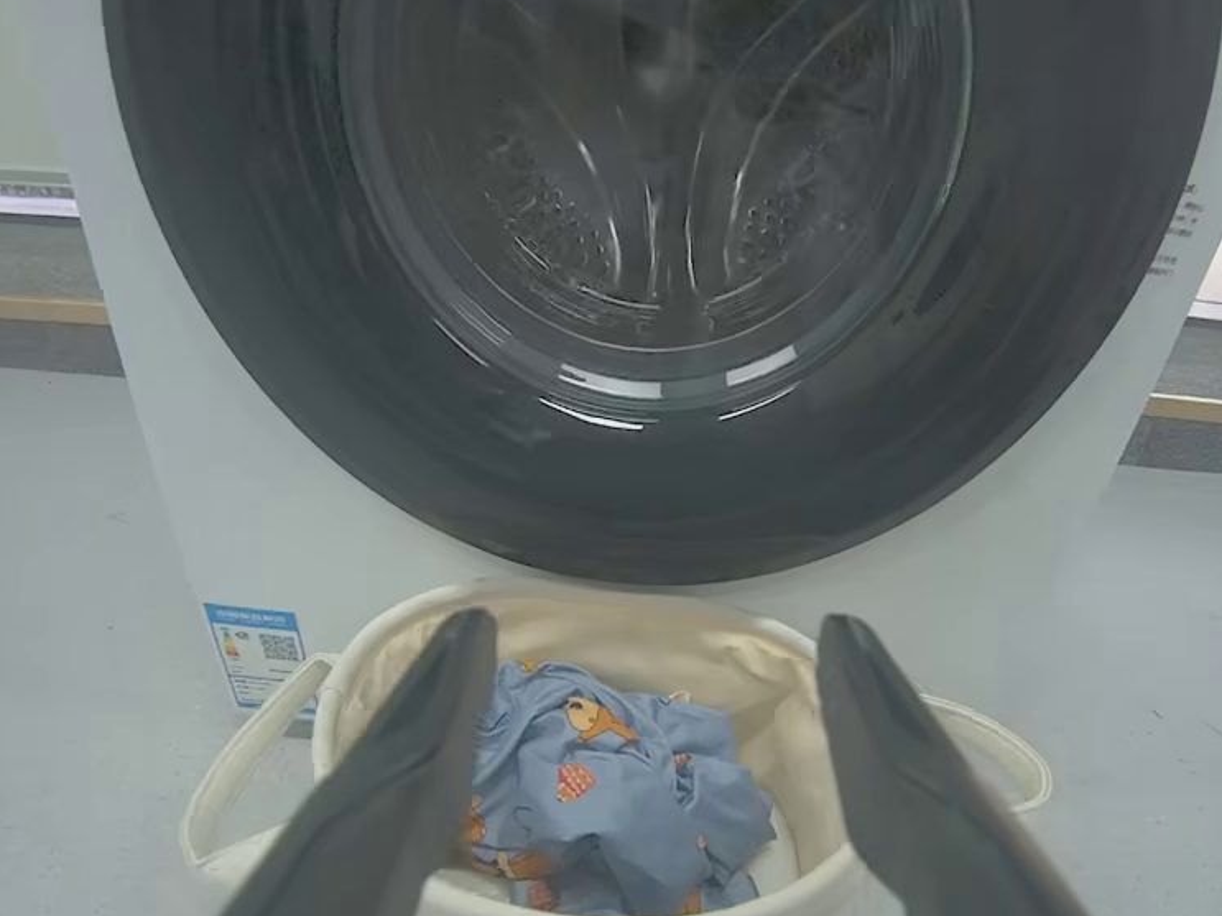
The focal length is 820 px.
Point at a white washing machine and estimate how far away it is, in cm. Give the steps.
Location: (650, 280)
Edges: (119, 346), (1170, 346)
Apparent size = 1170 - 119 = 1051 px
Actual size ≈ 59.6 cm
Depth = focal length * actual size / apparent size = 820 * 59.6 / 1051 = 46.5 cm
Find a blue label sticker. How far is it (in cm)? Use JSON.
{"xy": [262, 650], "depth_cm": 61.6}
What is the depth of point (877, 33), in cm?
37.3
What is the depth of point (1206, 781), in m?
0.737
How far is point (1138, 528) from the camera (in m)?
1.075
